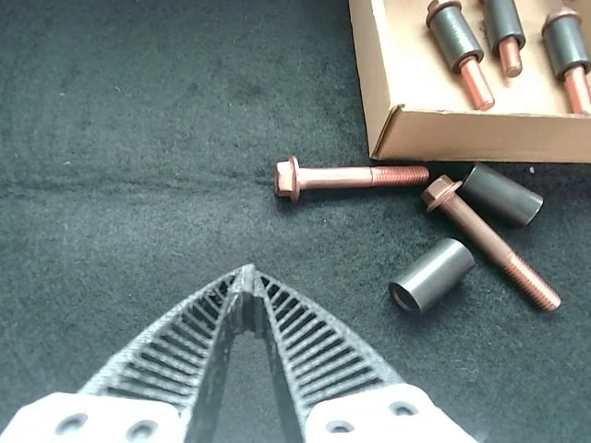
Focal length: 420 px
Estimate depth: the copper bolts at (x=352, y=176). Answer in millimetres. Approx. 187 millimetres
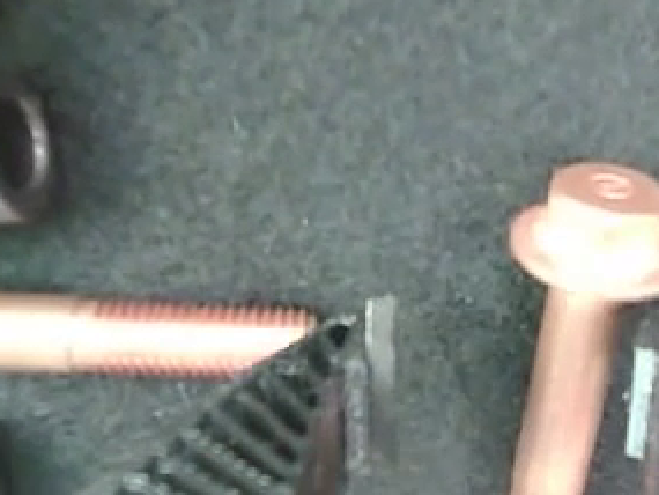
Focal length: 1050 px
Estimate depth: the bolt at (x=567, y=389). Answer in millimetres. Approx. 133 millimetres
